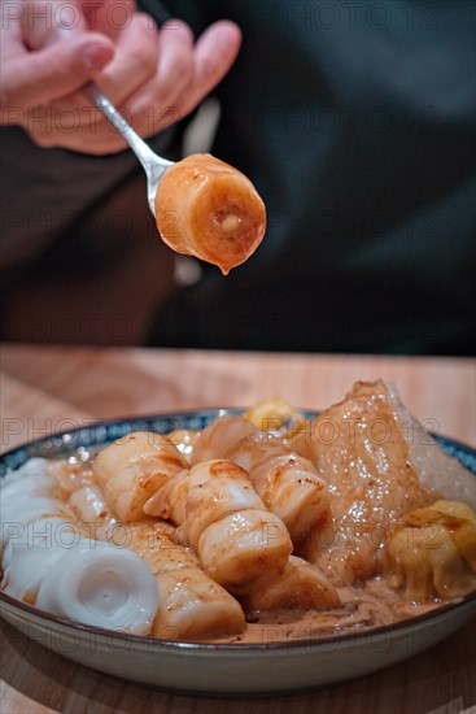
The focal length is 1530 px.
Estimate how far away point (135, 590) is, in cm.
56.5
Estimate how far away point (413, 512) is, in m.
0.625
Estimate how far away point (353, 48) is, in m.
0.960
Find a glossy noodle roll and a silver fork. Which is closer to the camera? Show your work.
Glossy noodle roll: at (225, 523), depth ≈ 57.8 cm
Silver fork: at (132, 140), depth ≈ 66.8 cm
Depths: 57.8 < 66.8
Closer to the camera: glossy noodle roll
